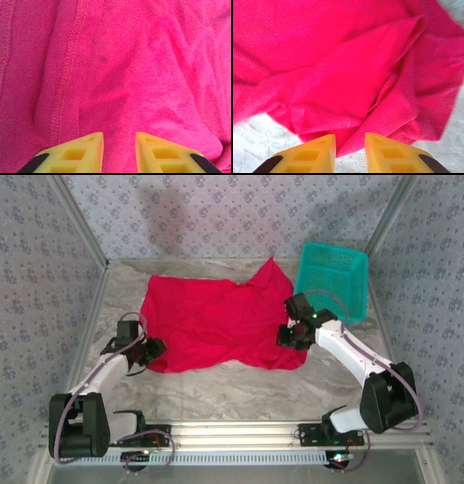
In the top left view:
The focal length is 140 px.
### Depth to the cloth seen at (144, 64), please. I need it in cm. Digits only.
14.8

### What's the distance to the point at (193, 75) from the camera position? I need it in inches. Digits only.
7.3

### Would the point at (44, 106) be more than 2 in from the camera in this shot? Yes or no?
Yes.

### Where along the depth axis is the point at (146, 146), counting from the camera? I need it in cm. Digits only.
7.0

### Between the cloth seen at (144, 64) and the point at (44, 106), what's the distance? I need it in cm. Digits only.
10.0

